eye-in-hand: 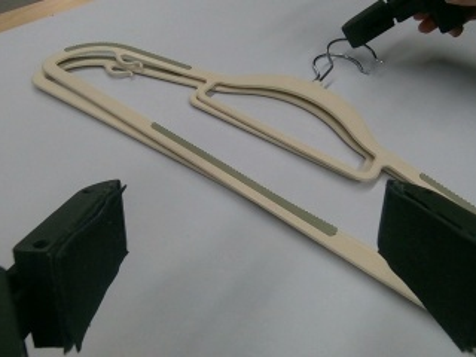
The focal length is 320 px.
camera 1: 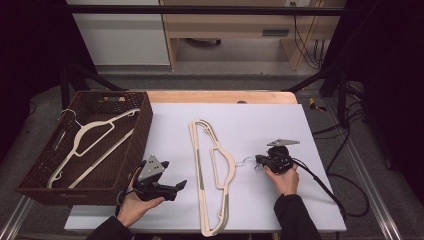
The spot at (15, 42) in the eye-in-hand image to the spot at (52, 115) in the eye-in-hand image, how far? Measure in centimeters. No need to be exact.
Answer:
13 centimetres.
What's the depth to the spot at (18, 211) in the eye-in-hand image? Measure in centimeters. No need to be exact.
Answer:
20 centimetres.
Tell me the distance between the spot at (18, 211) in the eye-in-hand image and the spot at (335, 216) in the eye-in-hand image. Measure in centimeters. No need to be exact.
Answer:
20 centimetres.
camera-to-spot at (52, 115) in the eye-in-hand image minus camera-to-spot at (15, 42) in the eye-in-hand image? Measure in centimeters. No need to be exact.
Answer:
-6 centimetres.
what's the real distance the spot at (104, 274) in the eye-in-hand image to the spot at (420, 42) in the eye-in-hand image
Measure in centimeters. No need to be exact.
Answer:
40 centimetres.
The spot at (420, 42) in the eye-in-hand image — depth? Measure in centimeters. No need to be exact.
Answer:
36 centimetres.
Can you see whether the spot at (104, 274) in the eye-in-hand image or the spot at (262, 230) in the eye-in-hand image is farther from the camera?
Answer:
The spot at (262, 230) in the eye-in-hand image.
